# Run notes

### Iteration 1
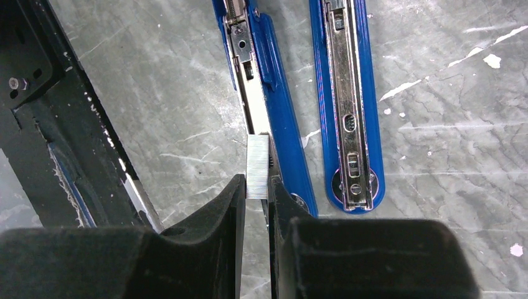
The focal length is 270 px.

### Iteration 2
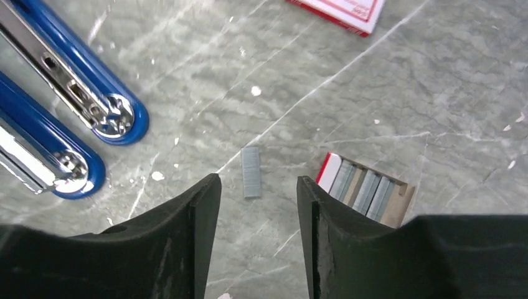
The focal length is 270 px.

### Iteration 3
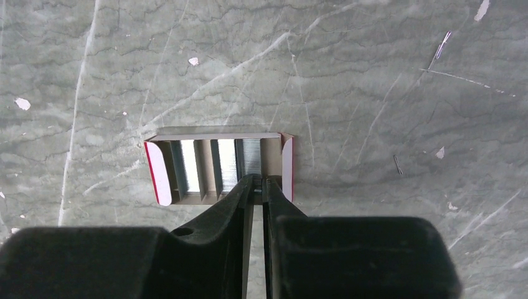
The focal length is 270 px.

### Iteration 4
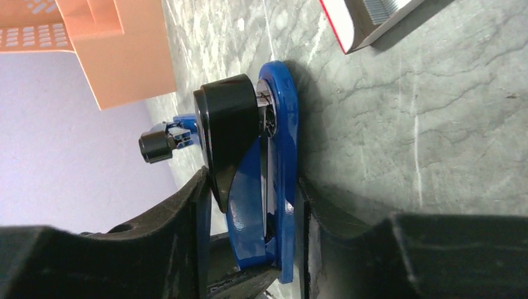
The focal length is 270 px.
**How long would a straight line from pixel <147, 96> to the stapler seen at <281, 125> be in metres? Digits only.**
0.261

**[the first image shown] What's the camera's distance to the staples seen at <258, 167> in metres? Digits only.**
0.142

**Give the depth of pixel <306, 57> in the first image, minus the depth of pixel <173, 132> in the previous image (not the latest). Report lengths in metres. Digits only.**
0.031

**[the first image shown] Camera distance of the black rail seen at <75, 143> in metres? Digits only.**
0.237

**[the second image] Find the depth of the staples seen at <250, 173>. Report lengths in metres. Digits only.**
0.196

